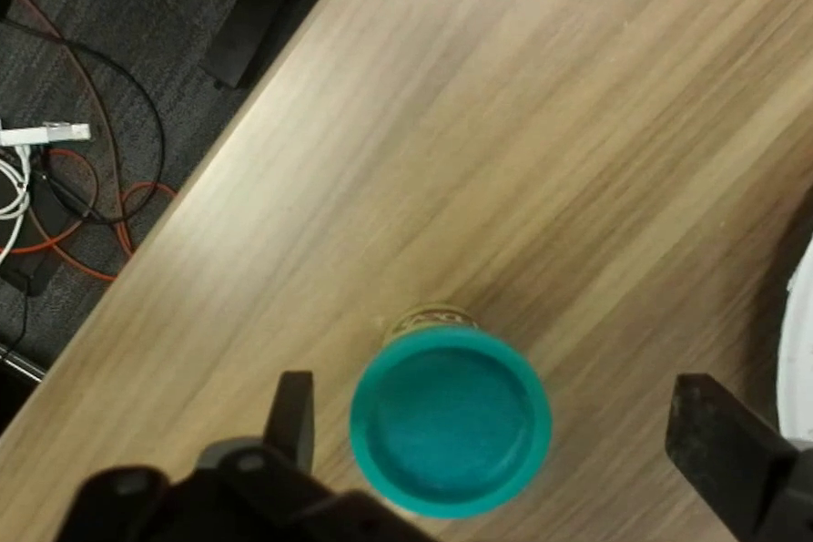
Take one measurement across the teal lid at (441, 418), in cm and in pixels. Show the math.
Real size ~ 5.0 cm
Opposite edges: (362, 379), (538, 467)
Size in pixels = sqrt((538 - 362)**2 + (467 - 379)**2) = 197 px
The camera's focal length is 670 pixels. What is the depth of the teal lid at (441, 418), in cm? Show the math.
Distance = focal length * real size / size in pixels = 670 * 5.0 / 197 = 17.0 cm
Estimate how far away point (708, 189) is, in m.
0.203
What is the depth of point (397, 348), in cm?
16.5
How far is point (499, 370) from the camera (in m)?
0.166
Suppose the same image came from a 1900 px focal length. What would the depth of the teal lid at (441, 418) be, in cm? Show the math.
Distance = focal length * real size / size in pixels = 1900 * 5.0 / 197 = 48.2 cm
